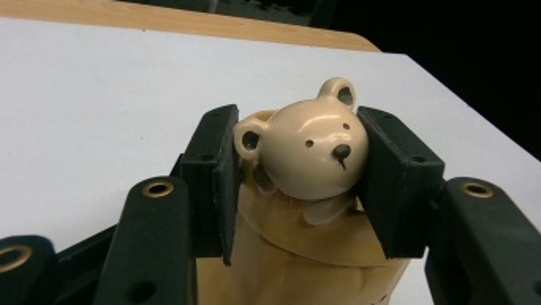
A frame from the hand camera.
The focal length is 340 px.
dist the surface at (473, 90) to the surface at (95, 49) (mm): 900
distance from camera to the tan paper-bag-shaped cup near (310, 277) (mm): 96
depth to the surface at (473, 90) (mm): 872
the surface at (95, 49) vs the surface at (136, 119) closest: surface at (136, 119)
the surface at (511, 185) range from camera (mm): 332
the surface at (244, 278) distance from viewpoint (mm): 102
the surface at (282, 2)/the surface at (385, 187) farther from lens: surface at (282, 2)
